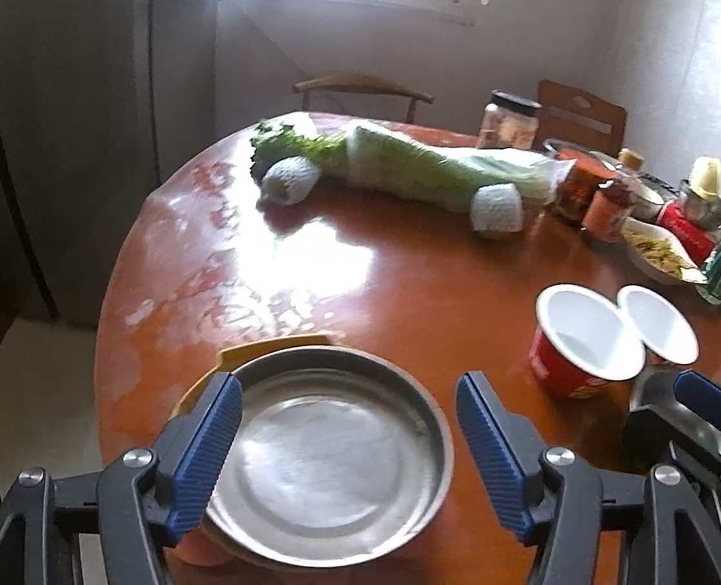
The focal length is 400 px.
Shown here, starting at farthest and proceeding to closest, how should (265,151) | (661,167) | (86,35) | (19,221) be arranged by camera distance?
(661,167) > (19,221) > (86,35) > (265,151)

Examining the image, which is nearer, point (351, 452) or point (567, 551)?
point (567, 551)

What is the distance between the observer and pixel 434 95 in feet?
4.383

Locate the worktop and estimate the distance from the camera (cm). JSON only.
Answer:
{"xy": [421, 288], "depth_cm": 37.8}

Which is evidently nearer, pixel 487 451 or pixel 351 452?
pixel 487 451

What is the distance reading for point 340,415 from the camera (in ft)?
0.758

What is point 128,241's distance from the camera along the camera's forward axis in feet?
1.181

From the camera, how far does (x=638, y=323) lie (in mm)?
356

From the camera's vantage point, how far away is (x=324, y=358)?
24.7 centimetres

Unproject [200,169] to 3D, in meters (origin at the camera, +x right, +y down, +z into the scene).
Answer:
(-0.223, -0.170, 0.500)

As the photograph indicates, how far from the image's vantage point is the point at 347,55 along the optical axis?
1.221 m

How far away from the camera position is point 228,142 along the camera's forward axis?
58.1cm

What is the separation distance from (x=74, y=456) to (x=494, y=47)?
1.922 metres

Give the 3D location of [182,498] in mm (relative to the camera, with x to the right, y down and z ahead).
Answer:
(-38, 45, 71)

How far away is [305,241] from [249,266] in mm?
70

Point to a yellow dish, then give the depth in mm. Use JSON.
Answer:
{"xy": [253, 346], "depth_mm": 236}

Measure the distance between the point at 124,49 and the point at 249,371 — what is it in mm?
768

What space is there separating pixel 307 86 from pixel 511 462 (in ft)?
4.223

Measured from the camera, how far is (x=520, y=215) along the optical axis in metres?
0.442
